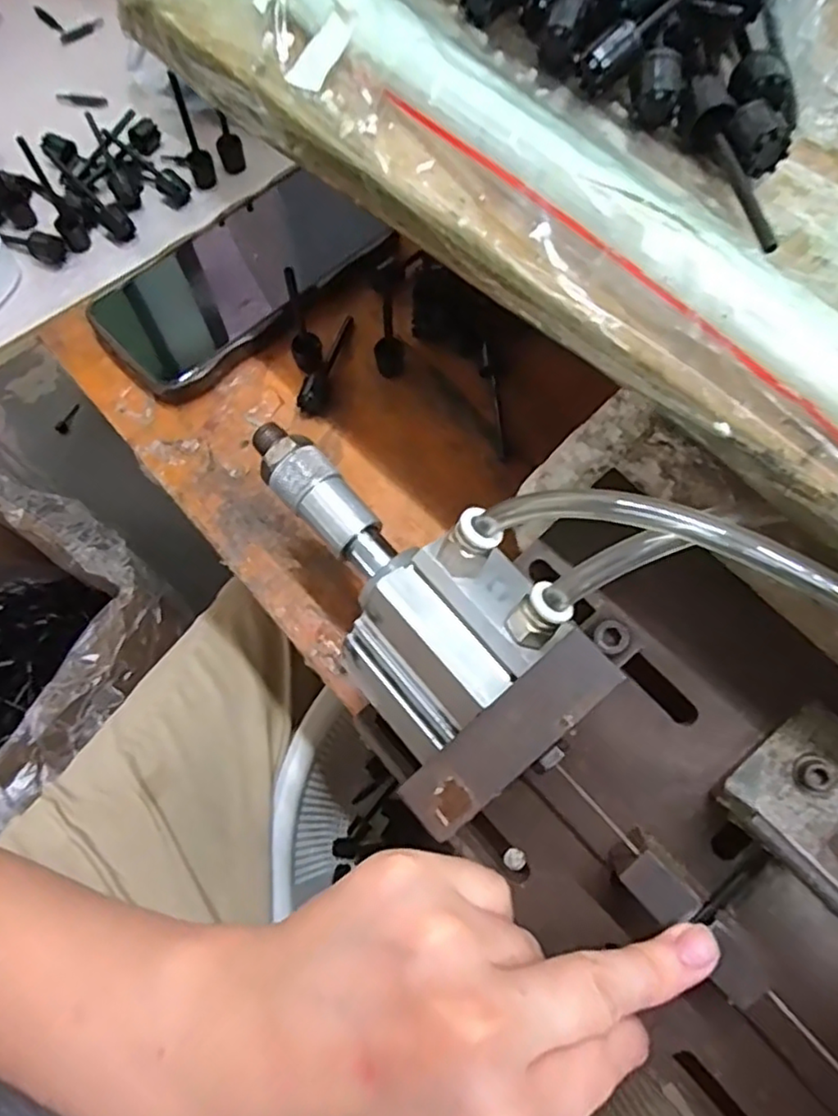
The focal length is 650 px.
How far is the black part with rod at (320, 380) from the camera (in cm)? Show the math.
Opposite edges: (348, 315), (311, 416)
Physical size ≈ 5.6 cm
Apparent size = sqrt((348 - 311)^2 + (416 - 315)^2) = 108 px
Depth = focal length * physical size / apparent size = 650 * 5.6 / 108 = 33.7 cm
